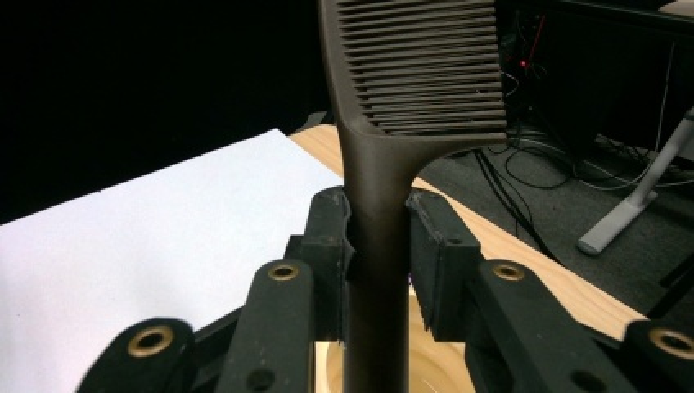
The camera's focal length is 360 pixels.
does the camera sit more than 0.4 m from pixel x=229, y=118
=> Yes
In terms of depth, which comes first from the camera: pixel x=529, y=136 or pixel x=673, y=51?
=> pixel x=673, y=51
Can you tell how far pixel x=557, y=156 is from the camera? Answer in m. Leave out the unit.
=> 1.67
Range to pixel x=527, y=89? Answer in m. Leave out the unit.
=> 1.73
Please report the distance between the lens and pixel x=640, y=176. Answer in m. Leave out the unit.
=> 1.52
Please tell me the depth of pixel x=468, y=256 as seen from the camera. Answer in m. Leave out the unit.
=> 0.07
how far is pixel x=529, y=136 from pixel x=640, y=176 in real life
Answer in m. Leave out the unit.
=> 0.49
